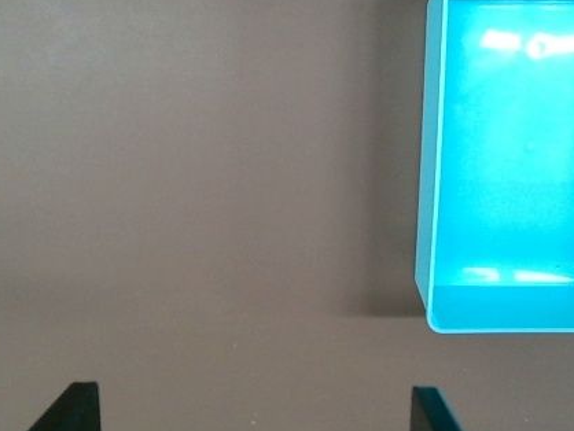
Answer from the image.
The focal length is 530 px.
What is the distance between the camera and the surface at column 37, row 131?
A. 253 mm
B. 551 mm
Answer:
B. 551 mm
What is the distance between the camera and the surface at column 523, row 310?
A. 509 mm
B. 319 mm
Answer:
A. 509 mm
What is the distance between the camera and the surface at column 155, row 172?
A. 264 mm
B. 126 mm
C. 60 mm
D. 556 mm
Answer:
D. 556 mm
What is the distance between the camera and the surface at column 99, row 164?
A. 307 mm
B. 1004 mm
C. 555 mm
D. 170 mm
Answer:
C. 555 mm
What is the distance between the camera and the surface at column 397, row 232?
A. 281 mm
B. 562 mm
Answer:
B. 562 mm
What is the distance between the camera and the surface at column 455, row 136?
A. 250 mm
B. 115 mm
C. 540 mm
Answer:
C. 540 mm
